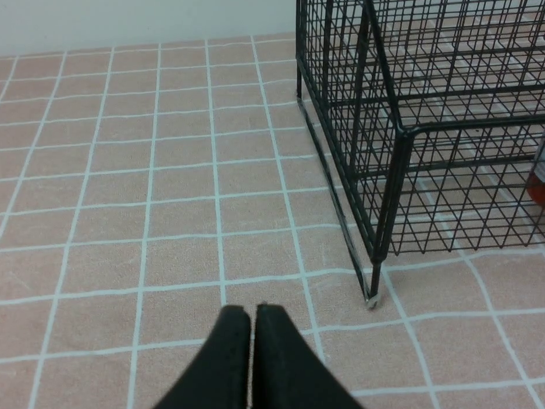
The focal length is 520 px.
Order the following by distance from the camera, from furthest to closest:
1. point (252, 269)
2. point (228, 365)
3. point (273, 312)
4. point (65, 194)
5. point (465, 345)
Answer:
point (65, 194), point (252, 269), point (465, 345), point (273, 312), point (228, 365)

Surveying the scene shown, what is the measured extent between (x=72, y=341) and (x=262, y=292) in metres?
0.106

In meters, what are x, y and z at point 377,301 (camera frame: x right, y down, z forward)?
(0.055, 0.051, 0.281)

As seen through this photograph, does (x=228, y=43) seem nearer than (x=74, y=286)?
No

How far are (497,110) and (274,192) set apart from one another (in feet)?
0.692

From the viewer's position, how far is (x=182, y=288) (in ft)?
0.987

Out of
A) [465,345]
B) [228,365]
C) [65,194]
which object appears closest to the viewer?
[228,365]

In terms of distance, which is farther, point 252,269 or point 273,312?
point 252,269

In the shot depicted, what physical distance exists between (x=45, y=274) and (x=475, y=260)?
256mm

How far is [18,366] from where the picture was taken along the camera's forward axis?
0.857ft

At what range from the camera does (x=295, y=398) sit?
0.078 metres

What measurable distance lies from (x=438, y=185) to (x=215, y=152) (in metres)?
0.164

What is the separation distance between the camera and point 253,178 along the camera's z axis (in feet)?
1.245

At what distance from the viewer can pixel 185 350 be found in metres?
0.269

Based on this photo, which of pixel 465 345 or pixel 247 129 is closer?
pixel 465 345

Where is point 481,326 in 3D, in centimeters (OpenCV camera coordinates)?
(10.9, 6.4, 28.3)

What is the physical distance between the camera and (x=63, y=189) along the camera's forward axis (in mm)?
369

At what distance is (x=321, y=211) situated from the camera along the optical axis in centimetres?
35.2

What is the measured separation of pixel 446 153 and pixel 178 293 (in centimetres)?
22.7

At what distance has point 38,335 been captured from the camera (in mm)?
275

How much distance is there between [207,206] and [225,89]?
0.161m

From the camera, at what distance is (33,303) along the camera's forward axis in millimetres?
292

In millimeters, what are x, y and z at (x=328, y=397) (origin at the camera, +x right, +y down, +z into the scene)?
(8, 29, 78)
